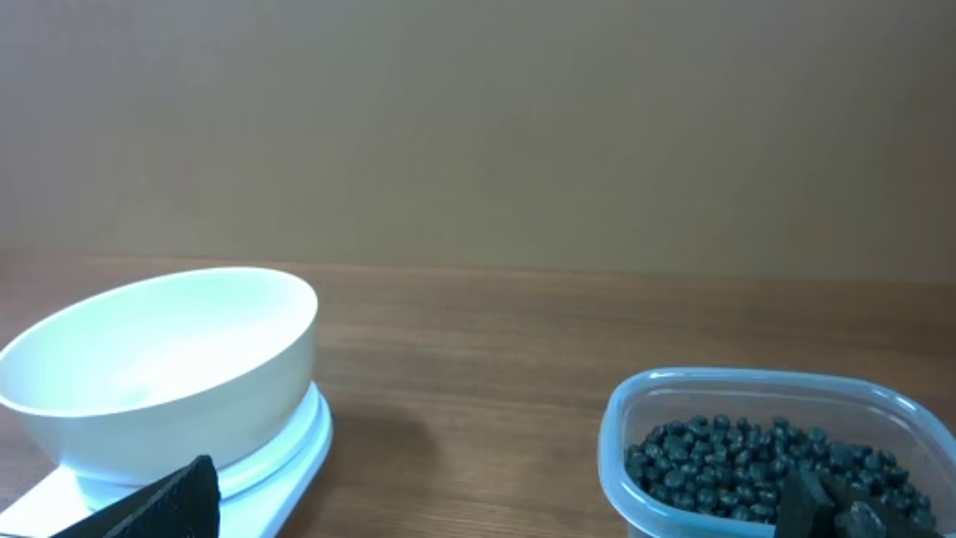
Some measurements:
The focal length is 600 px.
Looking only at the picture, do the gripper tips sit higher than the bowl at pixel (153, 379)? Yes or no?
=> No
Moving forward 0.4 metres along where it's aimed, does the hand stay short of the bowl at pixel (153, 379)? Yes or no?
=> No
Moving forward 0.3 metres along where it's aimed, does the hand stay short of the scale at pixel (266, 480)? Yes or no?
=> No
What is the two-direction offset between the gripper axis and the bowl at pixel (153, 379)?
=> 0.237 metres left, 0.151 metres down
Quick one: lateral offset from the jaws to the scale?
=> 0.137 metres left
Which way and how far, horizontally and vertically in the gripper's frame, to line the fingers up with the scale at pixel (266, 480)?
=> 0.137 metres left, 0.170 metres down
